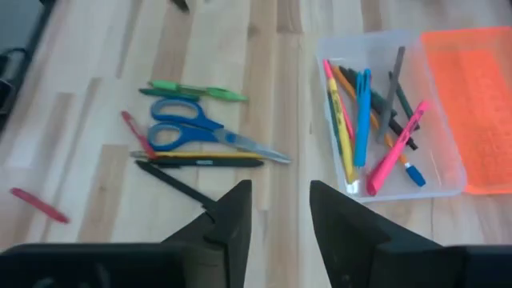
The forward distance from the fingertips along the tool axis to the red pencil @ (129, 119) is 24 centimetres.
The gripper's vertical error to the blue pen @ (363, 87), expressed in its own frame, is 1 centimetre up.
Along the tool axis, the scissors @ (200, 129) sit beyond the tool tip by 23 centimetres.
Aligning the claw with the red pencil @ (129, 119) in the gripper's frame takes 18 centimetres left and 3 centimetres down.
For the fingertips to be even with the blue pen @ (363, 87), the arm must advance 24 centimetres.
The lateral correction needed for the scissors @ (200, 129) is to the left.
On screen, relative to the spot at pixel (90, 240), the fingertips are higher.
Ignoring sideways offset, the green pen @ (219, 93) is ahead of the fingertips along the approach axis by 26 centimetres.
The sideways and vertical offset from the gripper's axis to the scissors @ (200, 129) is 8 centimetres left and 4 centimetres down.
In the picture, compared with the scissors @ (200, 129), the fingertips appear lower.
